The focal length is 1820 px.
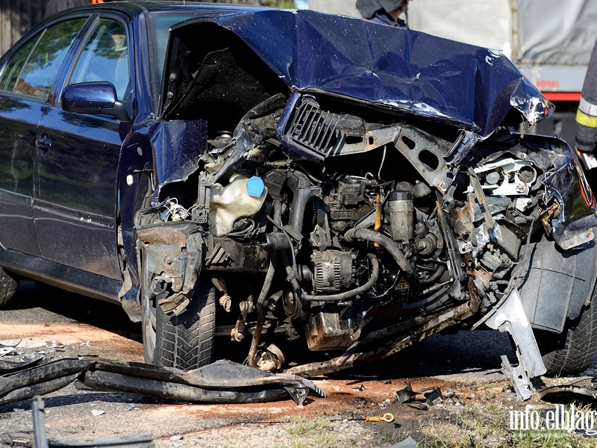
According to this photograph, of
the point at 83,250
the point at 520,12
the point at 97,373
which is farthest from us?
the point at 520,12

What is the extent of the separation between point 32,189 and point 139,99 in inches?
68.7

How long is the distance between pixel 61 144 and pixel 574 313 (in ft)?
9.96

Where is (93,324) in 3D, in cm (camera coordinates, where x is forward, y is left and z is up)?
(1214, 137, -67)

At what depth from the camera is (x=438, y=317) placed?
358 inches

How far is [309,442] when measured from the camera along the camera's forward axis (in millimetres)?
7281

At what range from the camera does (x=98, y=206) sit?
9675 mm

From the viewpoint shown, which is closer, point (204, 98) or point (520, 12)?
point (204, 98)

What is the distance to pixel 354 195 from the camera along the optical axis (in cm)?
877

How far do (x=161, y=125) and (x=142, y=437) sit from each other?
2.62m

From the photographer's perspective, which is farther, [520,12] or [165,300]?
[520,12]

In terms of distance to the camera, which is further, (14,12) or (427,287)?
(14,12)

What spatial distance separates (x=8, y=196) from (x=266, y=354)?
2896mm

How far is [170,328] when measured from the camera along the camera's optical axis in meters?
8.36

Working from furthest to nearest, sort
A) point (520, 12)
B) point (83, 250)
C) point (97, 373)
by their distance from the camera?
1. point (520, 12)
2. point (83, 250)
3. point (97, 373)

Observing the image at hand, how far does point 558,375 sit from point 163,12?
2.99 metres

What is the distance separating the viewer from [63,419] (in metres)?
7.78

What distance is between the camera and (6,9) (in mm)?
24515

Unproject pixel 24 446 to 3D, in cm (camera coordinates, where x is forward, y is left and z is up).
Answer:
(690, 104, -84)

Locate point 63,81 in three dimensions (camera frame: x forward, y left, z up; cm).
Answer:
(1091, 141, 86)

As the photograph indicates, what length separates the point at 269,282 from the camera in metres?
8.54

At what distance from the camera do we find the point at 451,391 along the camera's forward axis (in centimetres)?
934

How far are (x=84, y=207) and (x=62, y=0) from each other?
815cm
